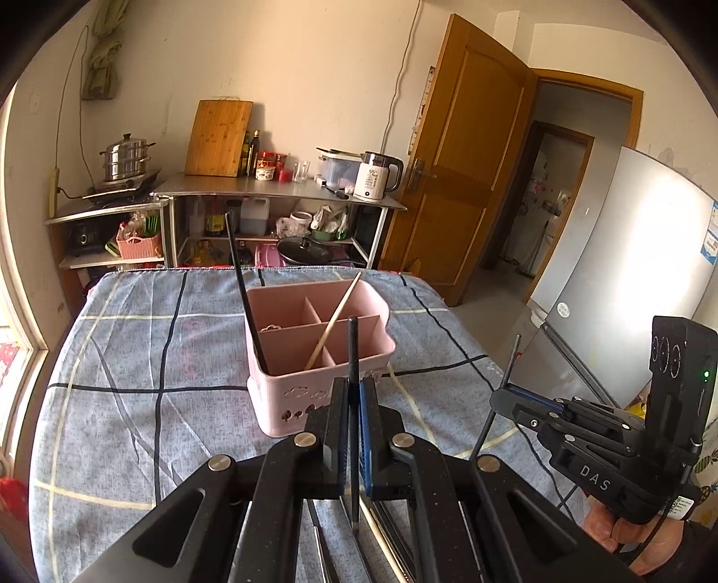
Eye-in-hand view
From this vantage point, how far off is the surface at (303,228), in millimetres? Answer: It's 1486 millimetres away.
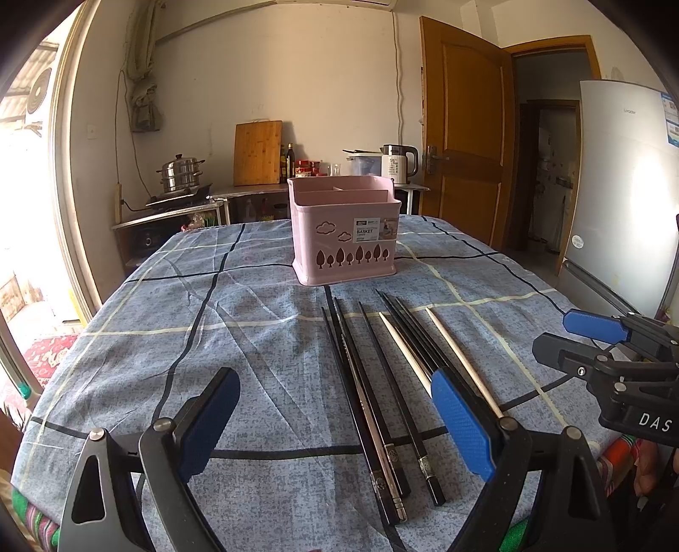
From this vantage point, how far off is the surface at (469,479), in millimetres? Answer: It's 124 millimetres away.
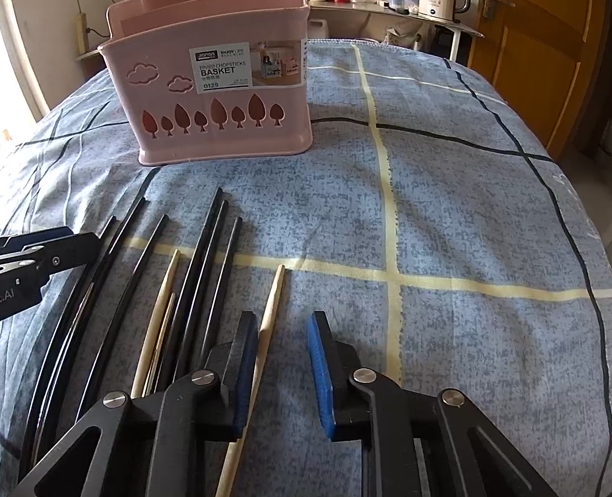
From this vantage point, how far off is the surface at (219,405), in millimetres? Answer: It's 68 millimetres away.
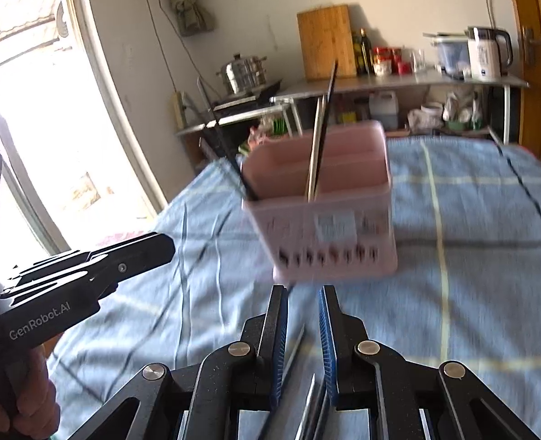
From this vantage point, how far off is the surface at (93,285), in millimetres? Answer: It's 107 millimetres away.
